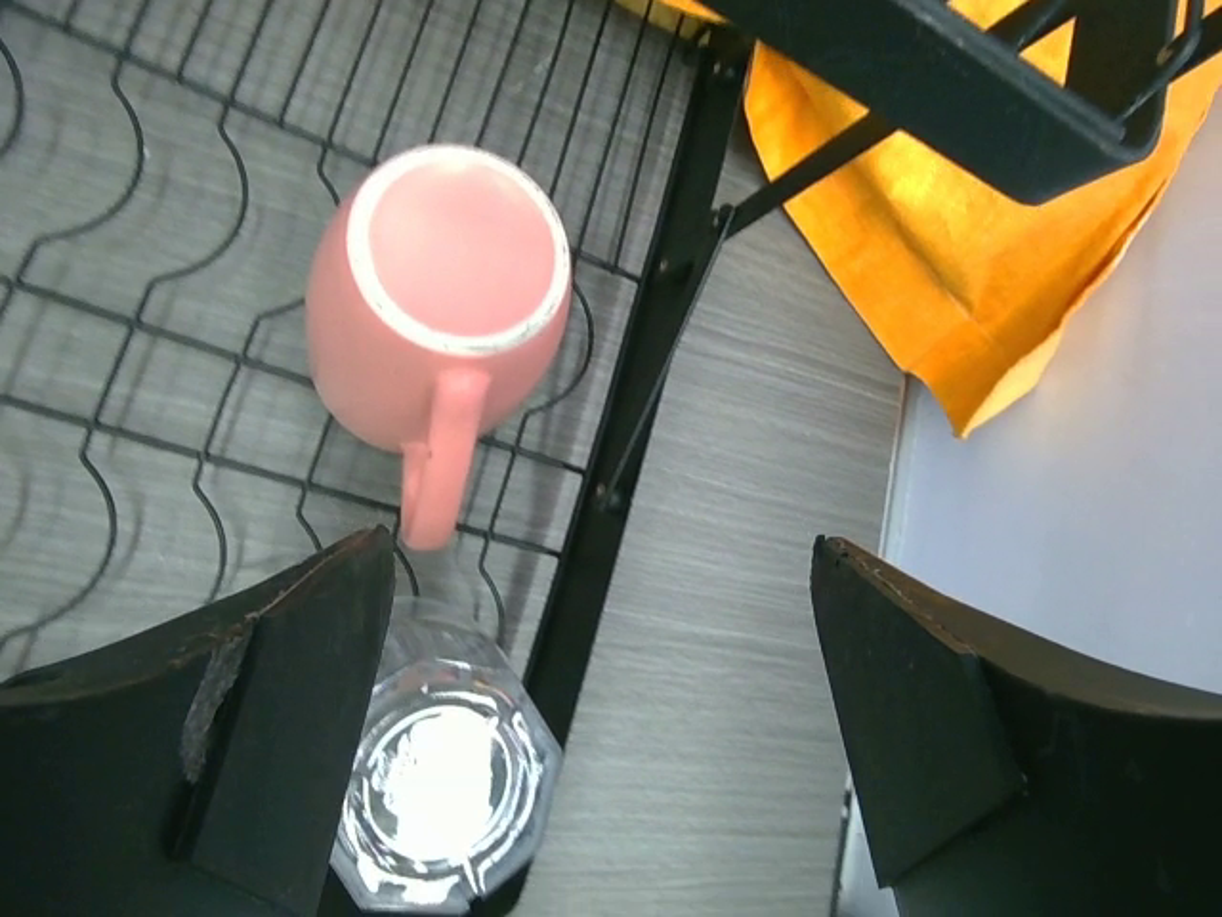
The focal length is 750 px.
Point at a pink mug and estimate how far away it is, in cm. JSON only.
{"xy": [451, 306], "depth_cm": 19.1}
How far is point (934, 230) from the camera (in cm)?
34.6
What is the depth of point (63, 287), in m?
0.261
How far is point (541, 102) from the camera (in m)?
0.332
